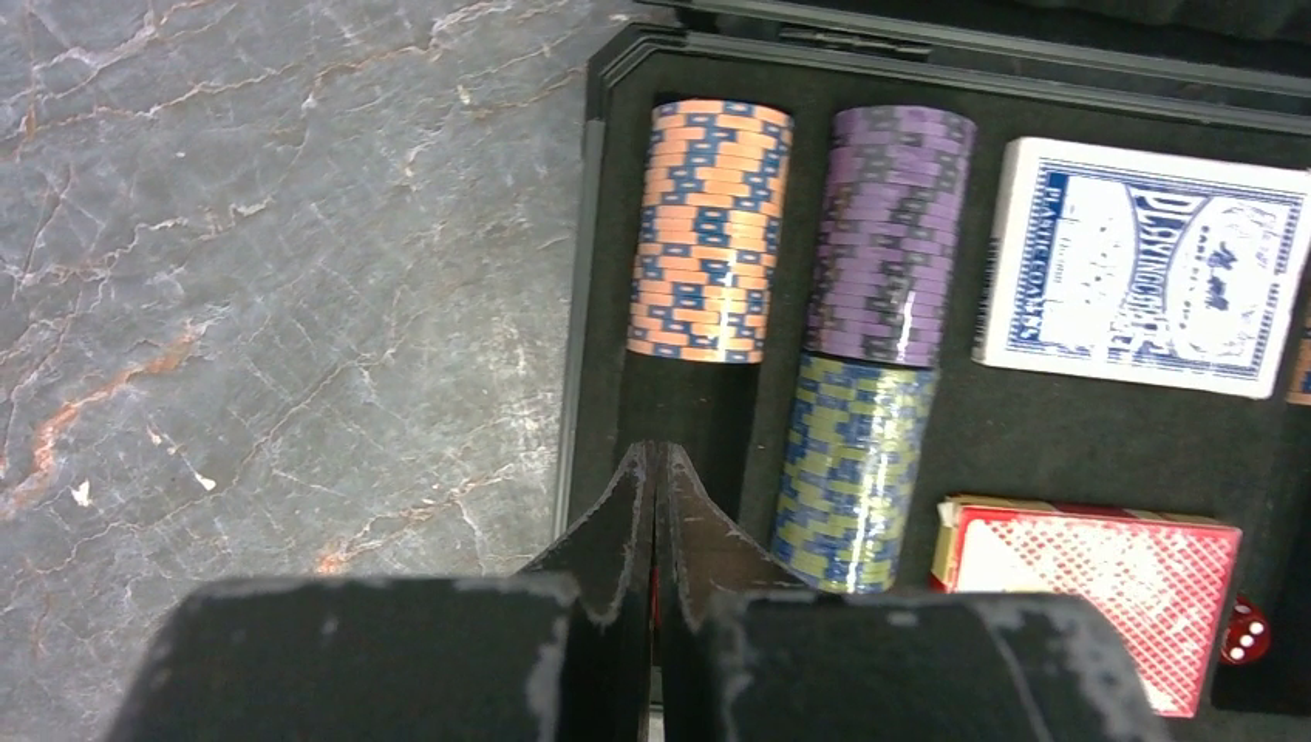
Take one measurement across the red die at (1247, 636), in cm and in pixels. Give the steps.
True size ≈ 2.0 cm
Opposite edges: (1241, 664), (1255, 608)
Size in pixels = sqrt((1255 - 1241)^2 + (664 - 608)^2) = 58 px
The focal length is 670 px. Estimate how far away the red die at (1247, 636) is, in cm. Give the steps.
Depth = focal length * true size / size in pixels = 670 * 2.0 / 58 = 23.1 cm
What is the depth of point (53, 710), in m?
0.278
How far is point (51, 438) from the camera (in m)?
0.252
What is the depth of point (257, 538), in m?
0.264
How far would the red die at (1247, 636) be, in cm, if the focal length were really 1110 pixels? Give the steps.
Depth = focal length * true size / size in pixels = 1110 * 2.0 / 58 = 38.3 cm
